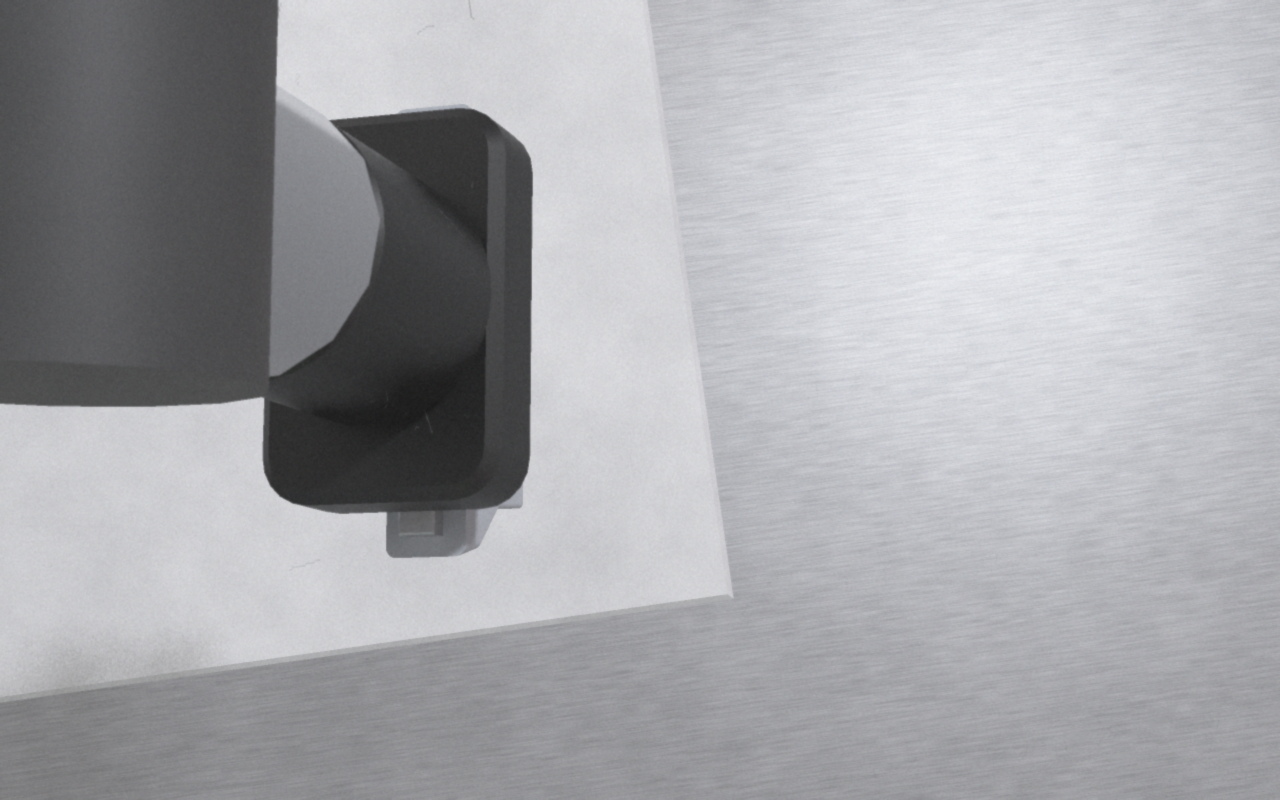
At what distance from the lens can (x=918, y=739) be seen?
65.35 inches

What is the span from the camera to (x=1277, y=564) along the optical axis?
1.673m

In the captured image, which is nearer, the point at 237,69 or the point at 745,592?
the point at 237,69

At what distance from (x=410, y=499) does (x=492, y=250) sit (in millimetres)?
59

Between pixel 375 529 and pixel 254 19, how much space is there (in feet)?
1.426

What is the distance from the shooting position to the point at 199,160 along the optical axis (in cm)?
33.6

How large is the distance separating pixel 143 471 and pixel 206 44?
455mm

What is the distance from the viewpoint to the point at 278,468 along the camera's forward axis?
486 millimetres

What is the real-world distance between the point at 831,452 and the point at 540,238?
926mm

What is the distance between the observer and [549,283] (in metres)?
0.779

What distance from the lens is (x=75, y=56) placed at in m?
0.325

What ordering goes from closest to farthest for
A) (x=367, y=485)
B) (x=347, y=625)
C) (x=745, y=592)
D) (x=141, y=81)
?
1. (x=141, y=81)
2. (x=367, y=485)
3. (x=347, y=625)
4. (x=745, y=592)

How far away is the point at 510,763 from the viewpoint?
5.443 ft

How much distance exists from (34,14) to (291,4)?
1.561ft

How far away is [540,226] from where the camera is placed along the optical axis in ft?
2.563

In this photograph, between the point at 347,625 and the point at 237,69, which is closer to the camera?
the point at 237,69

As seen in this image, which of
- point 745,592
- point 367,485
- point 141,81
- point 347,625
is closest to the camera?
point 141,81

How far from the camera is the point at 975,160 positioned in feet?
5.592

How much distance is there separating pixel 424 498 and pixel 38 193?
170 millimetres

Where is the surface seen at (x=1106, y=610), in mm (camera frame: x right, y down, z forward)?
(364, 164, 1669)

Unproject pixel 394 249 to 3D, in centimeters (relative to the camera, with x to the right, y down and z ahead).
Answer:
(-4.9, -3.0, 42.4)

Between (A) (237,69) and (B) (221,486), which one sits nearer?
(A) (237,69)

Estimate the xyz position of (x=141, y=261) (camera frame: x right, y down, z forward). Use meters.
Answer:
(-0.076, -0.021, 0.327)
